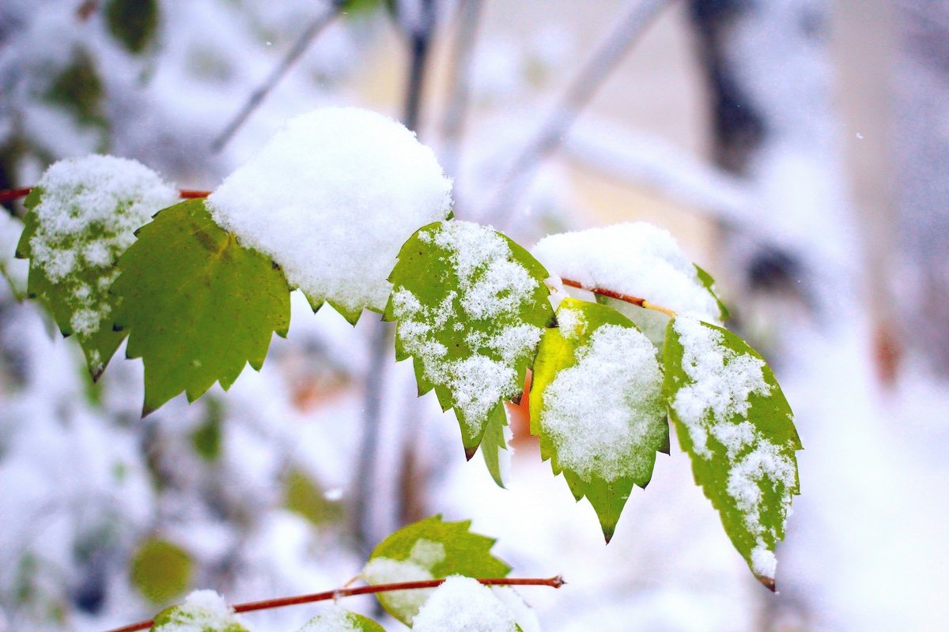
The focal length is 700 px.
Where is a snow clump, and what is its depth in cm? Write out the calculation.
Position in the image: (335, 202)
Opposite edges: (217, 223), (451, 183)
Apparent span = sqrt((451 - 217)**2 + (223 - 183)**2) = 237 px
Actual span ~ 5.8 cm
Distance = focal length * actual span / apparent span = 700 * 5.8 / 237 = 17.1 cm
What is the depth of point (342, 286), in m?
0.17
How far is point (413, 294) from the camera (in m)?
0.16
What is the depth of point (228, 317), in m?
0.17
